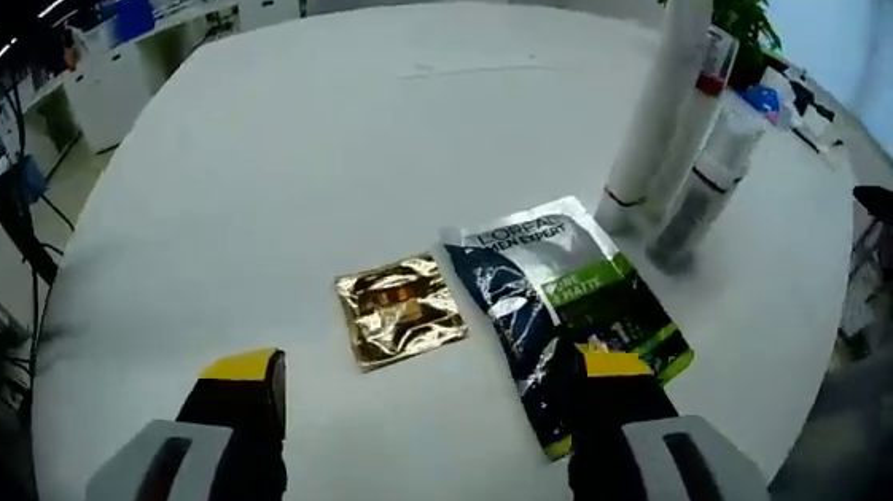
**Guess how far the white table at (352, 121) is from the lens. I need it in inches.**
13.5 in

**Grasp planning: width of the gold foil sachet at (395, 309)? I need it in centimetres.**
6.1 cm

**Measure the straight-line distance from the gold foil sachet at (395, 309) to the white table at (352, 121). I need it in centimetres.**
22.3 cm

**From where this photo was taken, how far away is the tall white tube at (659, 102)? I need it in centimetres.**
14.8 cm

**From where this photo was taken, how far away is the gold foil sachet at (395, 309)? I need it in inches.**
7.4 in

